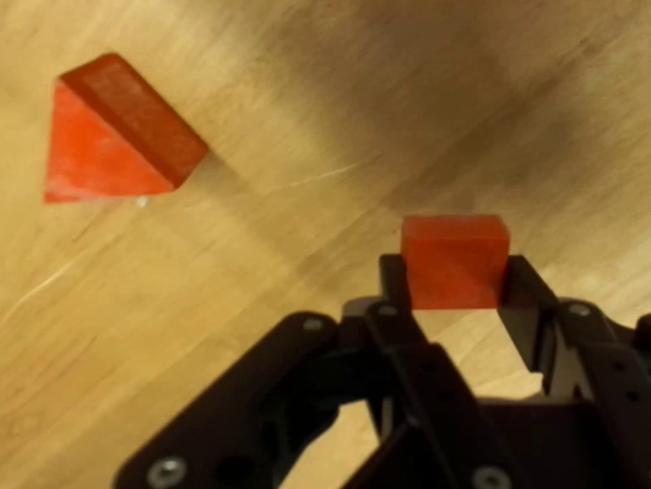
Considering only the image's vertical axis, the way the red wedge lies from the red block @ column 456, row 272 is up.
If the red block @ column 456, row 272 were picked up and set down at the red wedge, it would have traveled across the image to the left.
